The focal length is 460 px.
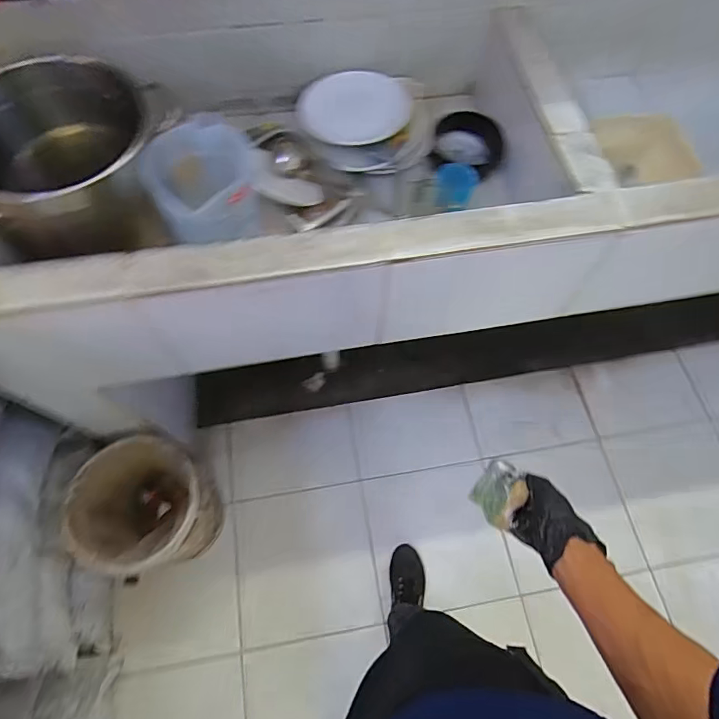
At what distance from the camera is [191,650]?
4.453 ft

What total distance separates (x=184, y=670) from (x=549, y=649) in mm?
1039

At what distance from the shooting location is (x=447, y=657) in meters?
0.704

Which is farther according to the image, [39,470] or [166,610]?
[166,610]

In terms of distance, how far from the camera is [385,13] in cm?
109.0

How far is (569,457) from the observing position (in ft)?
5.571

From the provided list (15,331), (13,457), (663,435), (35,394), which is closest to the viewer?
(15,331)

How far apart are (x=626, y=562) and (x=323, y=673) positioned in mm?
1028

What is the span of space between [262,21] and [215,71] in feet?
0.515

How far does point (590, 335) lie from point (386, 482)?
1.043m

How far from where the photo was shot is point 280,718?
51.40 inches

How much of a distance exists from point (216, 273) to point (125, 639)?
1.192 meters

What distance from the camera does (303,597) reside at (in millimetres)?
1433

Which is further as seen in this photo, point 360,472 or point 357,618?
point 360,472

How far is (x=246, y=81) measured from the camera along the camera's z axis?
114.5 cm

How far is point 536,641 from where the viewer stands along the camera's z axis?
4.312 ft

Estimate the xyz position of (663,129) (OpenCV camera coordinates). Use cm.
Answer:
(67.0, -50.7, 102.3)

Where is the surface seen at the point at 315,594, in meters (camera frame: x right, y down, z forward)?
(-0.135, 0.727, 1.436)

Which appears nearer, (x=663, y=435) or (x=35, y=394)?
(x=35, y=394)

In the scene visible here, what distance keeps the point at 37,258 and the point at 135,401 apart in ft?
1.230

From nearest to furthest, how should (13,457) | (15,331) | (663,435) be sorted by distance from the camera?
(15,331) → (13,457) → (663,435)

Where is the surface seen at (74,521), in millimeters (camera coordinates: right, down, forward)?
(-692, 393, 1126)

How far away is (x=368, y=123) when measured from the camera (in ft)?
3.439
